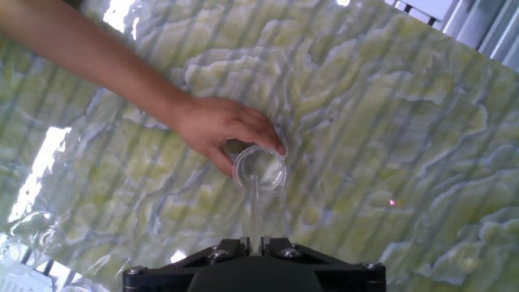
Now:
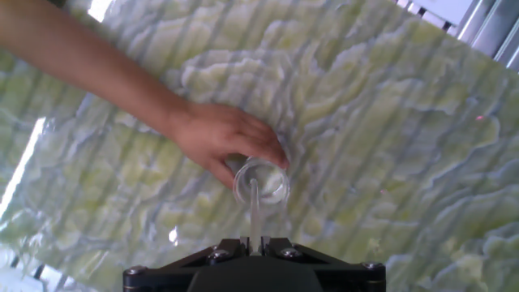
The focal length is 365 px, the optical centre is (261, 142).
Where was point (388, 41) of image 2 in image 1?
[377, 37]
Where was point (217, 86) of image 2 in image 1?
[218, 82]
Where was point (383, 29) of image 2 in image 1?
[371, 26]
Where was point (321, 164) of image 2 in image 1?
[318, 154]
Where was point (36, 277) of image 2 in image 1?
[46, 274]
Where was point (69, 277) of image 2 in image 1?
[77, 273]
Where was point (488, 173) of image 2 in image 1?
[479, 160]
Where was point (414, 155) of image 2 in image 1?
[407, 143]
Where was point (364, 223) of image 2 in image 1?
[361, 211]
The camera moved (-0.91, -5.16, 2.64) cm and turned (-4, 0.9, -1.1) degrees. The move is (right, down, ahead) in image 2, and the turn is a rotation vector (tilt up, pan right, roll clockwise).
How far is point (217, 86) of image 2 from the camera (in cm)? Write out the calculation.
Match in image 1: (218, 82)
Lens distortion: small
Without the rotation = (218, 82) rotated by (4, -0.9, 1.1) degrees = (213, 54)
Shift in y = 54 - 86 = -32 px
Pixels from centre = 54 - 142 = -88 px
Depth = (focal length * move down - pixels from centre * move ahead) / shift = (365 * (-5.16) - (-88) * 2.64) / (-32) = (-1883.4 - (-232.32)) / (-32) = -1651.08 / (-32) = 51.6 cm
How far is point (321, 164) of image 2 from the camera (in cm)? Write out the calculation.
Match in image 1: (318, 154)
Lens distortion: small
Without the rotation = (318, 154) rotated by (4, -0.9, 1.1) degrees = (312, 130)
Shift in y = 130 - 164 = -34 px
Pixels from centre = 130 - 142 = -12 px
Depth = (focal length * move down - pixels from centre * move ahead) / shift = (365 * (-5.16) - (-12) * 2.64) / (-34) = (-1883.4 - (-31.68)) / (-34) = -1851.72 / (-34) = 54.5 cm
